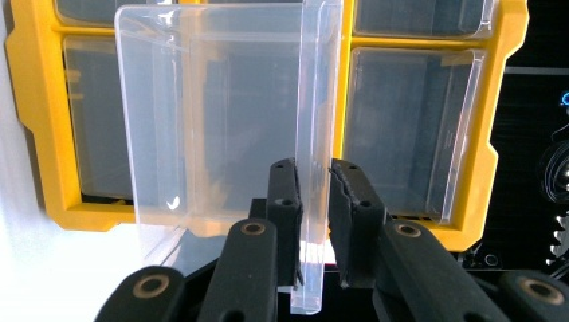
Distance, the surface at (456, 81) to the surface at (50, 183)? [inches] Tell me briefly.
They're about 11.0 inches apart.
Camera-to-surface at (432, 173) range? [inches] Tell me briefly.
About 7.9 inches.
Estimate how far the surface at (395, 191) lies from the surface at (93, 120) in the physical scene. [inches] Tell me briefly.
Straight line: 8.6 inches.
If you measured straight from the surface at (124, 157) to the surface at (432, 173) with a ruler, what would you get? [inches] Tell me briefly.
Estimated: 8.6 inches.
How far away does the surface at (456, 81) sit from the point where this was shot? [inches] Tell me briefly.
Approximately 7.2 inches.
